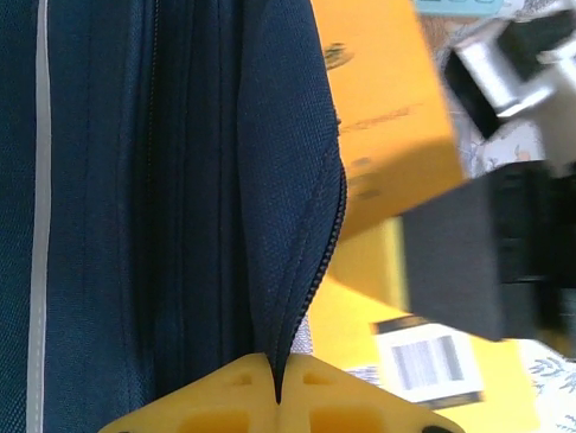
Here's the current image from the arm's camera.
Estimate how far the surface at column 426, row 310 lies from the surface at column 20, row 430 in the physical scene. (in inches)
Answer:
5.2 inches
Figure out whether the surface at column 20, row 430 or the surface at column 426, row 310 is nearer the camera.
Answer:
The surface at column 20, row 430
Where along the depth axis is the surface at column 94, row 311, counting from the camera in inches?
Answer:
4.7 inches
How do the surface at column 282, row 171 and the surface at column 563, row 154 compare, which is closer to the camera?
Answer:
The surface at column 282, row 171
Determine whether the surface at column 411, row 374 is located at a distance greater than 3 inches from the camera. True or false?
Answer:
True
